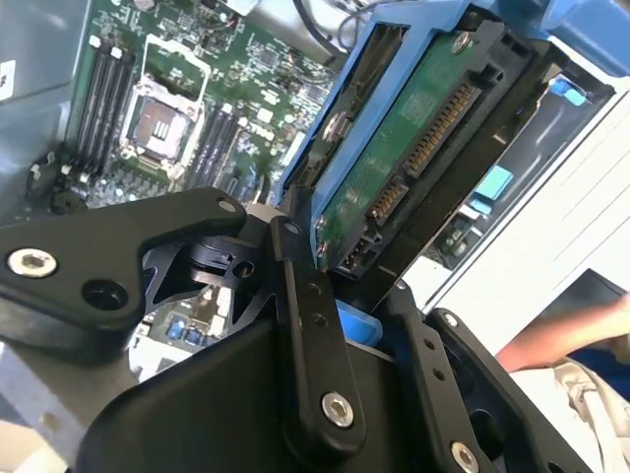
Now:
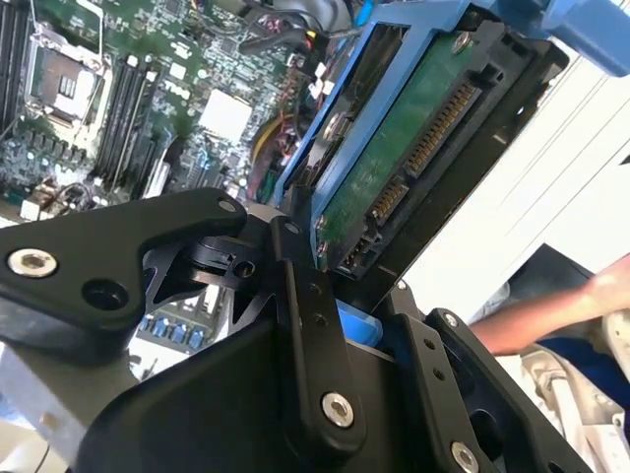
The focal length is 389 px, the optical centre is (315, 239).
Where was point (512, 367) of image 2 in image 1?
[543, 379]
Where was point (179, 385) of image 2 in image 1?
on the gripper
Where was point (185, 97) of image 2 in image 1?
[269, 138]
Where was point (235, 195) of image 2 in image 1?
hidden
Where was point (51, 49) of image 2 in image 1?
[151, 97]
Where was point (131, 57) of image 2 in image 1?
[226, 104]
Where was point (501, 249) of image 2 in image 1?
[548, 273]
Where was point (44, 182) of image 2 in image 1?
hidden
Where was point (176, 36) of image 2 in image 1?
[267, 85]
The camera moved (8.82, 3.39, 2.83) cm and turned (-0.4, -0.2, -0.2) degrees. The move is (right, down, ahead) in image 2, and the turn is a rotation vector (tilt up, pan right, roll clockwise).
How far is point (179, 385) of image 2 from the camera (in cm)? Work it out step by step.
In image 1: it moves with the camera, so can't triangulate
Depth ≈ 6.2 cm
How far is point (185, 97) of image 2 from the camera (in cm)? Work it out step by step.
In image 1: (269, 138)
Lens distortion: small
With the camera's turn undone = (269, 138) rotated by (0.4, 0.2, 0.2) degrees = (271, 135)
Disparity in x = 271 - 185 = 86 px
Pixels from centre = 271 - 315 = -44 px
Depth = (focal length · move right - pixels from centre · move ahead) / disparity = (389 · 8.82 - (-44) · 2.83) / 86 = (3430.98 - (-124.52)) / 86 = 3555.5 / 86 = 41.3 cm
